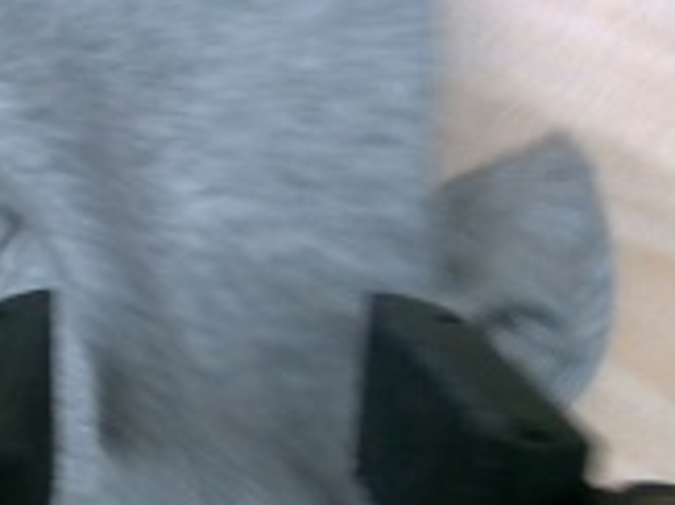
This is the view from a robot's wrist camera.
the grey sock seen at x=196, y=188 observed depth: 0.135 meters
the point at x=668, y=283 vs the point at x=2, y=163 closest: the point at x=2, y=163
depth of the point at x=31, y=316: 0.092 meters
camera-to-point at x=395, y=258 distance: 0.136 meters
